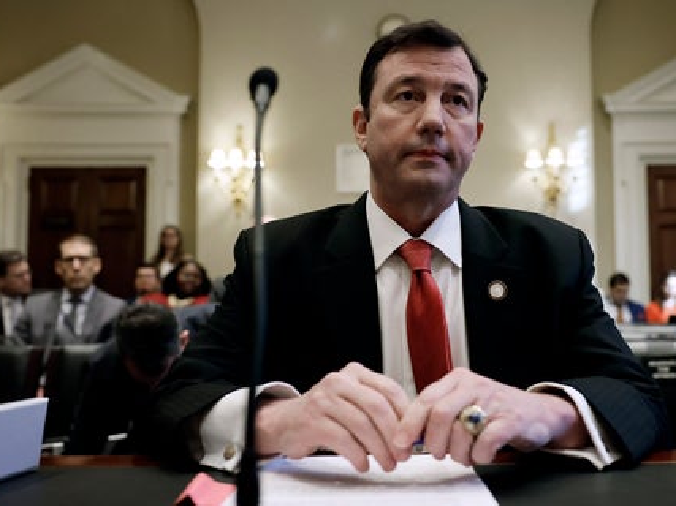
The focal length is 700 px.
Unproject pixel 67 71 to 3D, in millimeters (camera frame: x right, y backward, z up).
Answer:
(-2707, -7267, 1820)

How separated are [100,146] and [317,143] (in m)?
2.25

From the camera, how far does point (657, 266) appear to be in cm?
678

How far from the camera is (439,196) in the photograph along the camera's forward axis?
1.27 metres

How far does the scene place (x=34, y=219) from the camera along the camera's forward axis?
290 inches

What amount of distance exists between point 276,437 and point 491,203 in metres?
5.89

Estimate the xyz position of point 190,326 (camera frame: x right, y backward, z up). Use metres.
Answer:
(-0.63, -3.10, -0.32)

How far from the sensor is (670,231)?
680 centimetres

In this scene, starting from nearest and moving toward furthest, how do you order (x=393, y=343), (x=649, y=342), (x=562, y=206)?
(x=393, y=343)
(x=649, y=342)
(x=562, y=206)

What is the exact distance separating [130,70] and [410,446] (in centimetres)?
709

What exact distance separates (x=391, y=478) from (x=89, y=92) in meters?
7.22

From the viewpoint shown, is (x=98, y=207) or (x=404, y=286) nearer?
(x=404, y=286)

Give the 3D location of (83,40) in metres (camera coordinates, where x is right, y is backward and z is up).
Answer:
(-2.63, -7.48, 2.20)

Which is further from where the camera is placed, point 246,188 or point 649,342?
point 246,188

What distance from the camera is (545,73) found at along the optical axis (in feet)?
21.6

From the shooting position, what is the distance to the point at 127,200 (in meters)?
7.27

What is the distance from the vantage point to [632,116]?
6.80 meters

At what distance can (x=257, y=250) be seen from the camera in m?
0.61

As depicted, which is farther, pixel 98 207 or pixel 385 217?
pixel 98 207

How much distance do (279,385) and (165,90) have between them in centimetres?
661

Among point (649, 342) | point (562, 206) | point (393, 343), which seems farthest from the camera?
point (562, 206)

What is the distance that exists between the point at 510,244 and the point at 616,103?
20.0ft

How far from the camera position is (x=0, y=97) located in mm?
7306
